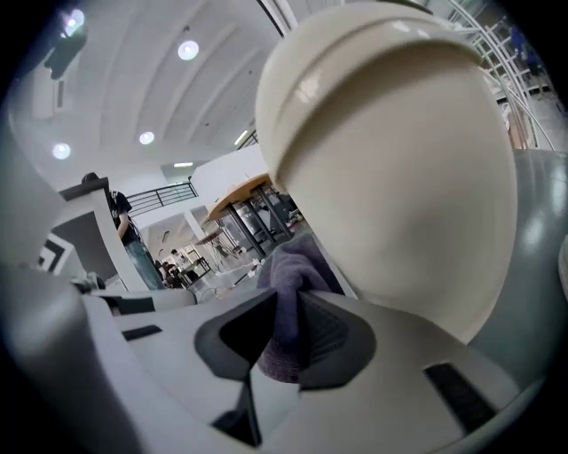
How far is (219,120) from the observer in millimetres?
5141

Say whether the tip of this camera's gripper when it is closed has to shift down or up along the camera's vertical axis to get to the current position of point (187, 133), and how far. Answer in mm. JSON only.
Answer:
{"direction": "up", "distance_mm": 4136}

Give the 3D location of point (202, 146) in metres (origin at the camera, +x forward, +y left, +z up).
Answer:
(6.003, 4.431, 4.096)

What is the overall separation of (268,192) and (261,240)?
0.96m

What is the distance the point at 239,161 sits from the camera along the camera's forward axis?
3.78 m

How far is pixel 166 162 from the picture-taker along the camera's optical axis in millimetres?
4344

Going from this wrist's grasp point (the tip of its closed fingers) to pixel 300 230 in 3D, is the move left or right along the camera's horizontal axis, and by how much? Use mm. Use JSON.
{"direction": "right", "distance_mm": 204}

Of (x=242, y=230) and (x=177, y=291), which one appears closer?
(x=177, y=291)

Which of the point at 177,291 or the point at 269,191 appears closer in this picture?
the point at 177,291

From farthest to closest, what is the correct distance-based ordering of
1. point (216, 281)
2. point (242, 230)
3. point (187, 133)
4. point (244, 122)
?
1. point (244, 122)
2. point (187, 133)
3. point (216, 281)
4. point (242, 230)

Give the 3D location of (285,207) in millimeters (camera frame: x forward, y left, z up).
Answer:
(2162, -10, 235)

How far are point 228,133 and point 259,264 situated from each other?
26.188ft

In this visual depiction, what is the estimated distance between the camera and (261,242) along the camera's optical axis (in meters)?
2.59

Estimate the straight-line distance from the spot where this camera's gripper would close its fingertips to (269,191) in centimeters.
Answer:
212.8

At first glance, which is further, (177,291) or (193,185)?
(193,185)

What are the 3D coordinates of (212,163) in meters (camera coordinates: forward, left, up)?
(4.174, 2.552, 2.081)

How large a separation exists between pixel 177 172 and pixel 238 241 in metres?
5.38

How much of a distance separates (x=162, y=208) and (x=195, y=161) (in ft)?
10.61

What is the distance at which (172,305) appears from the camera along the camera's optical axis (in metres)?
0.09

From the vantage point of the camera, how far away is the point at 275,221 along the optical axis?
220.5 cm

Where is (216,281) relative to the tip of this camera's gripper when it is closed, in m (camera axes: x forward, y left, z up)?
(1.690, 1.016, -0.844)

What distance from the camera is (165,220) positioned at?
377.3 centimetres

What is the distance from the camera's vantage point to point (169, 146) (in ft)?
14.55

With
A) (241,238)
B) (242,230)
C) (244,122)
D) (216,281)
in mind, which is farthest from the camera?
(244,122)

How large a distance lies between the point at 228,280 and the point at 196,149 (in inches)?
285.96

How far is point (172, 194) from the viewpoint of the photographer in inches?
164.52

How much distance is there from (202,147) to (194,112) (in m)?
2.26
